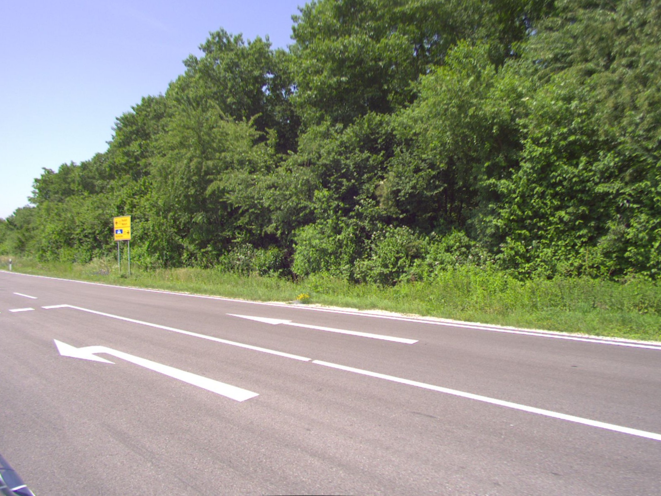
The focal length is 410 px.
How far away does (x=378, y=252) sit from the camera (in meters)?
16.1

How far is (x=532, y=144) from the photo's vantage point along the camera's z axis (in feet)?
40.4

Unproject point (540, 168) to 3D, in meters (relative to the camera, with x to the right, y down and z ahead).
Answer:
(5.83, -2.16, 11.77)

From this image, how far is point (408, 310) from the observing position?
34.1 feet

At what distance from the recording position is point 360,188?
683 inches

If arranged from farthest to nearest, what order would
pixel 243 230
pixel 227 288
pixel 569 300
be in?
pixel 243 230, pixel 227 288, pixel 569 300

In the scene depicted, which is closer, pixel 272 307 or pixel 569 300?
pixel 569 300

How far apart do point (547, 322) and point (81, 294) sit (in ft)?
51.2

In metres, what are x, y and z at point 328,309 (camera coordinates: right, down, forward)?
(-0.05, 1.53, 10.60)

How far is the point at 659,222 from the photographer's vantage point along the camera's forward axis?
10.2 meters

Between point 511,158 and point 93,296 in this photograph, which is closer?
point 511,158

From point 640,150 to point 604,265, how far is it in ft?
9.92

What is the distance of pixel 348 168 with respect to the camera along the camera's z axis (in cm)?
1655

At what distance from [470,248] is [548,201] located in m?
2.92

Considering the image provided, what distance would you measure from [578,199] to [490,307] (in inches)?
150

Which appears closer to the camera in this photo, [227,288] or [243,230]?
[227,288]

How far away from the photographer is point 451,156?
45.6 feet

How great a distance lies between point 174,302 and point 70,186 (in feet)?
260

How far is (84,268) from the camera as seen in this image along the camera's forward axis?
101 ft

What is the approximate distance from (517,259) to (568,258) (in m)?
1.36

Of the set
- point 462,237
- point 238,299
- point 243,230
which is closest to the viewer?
point 238,299

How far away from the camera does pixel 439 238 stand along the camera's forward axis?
49.4ft

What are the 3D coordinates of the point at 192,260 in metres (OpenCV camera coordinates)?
(-8.34, 0.71, 24.49)
